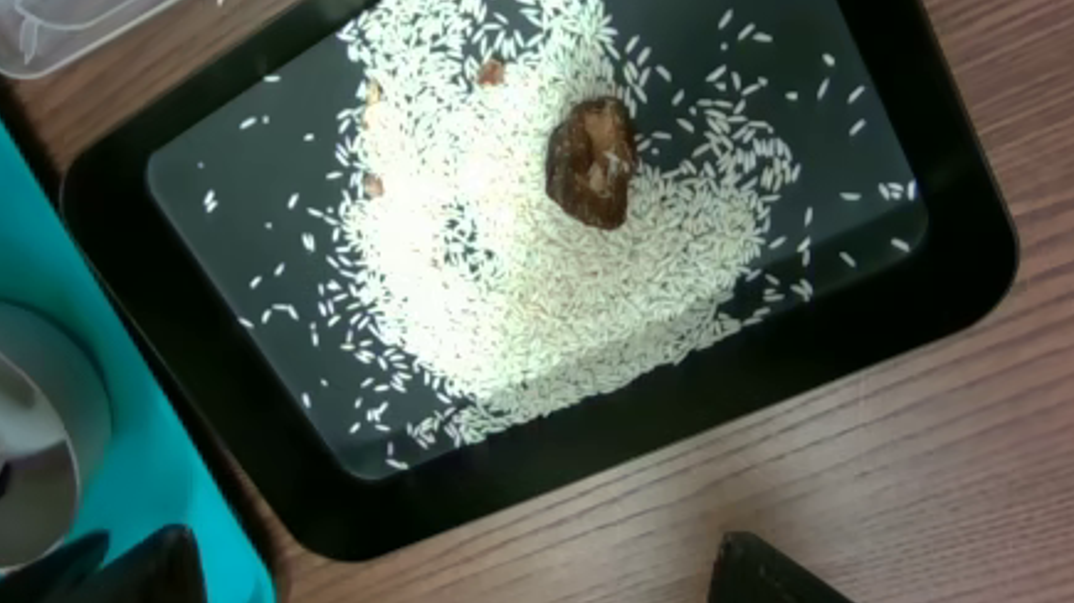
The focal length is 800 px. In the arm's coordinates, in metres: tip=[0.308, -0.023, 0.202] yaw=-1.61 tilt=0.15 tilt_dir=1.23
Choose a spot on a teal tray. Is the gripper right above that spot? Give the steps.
Teal tray: at (1, 255)
Where the gripper would land: (540, 163)
Offset right in the image: about -0.226 m
Offset up in the image: about -0.051 m
Image right, in the arm's axes = (cos(yaw), sin(yaw)) = (cos(-1.61), sin(-1.61)) = (-0.039, -0.999)
Image up, in the arm's axes = (-sin(yaw), cos(yaw)) = (0.999, -0.039)
Move = offset right * image right + offset up * image up = -0.226 * (-0.039, -0.999) + (-0.051) * (0.999, -0.039) = (-0.042, 0.228) m
Target = tip + move = (0.308, -0.023) + (-0.042, 0.228) = (0.266, 0.205) m
Length of the move = sqrt((-0.042)^2 + 0.228^2) = 0.232 m
Lined up (within 0.02 m)? 0.232 >= 0.02, so no
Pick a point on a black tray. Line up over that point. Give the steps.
Black tray: at (356, 512)
Where the gripper would land: (540, 163)
Offset right in the image: about -0.070 m
Offset up in the image: about -0.151 m
Image right, in the arm's axes = (cos(yaw), sin(yaw)) = (cos(-1.61), sin(-1.61)) = (-0.039, -0.999)
Image up, in the arm's axes = (-sin(yaw), cos(yaw)) = (0.999, -0.039)
Move = offset right * image right + offset up * image up = -0.070 * (-0.039, -0.999) + (-0.151) * (0.999, -0.039) = (-0.148, 0.076) m
Target = tip + move = (0.308, -0.023) + (-0.148, 0.076) = (0.160, 0.053) m
Length of the move = sqrt((-0.148)^2 + 0.076^2) = 0.166 m
Lined up already (within 0.02 m)? 0.166 >= 0.02, so no
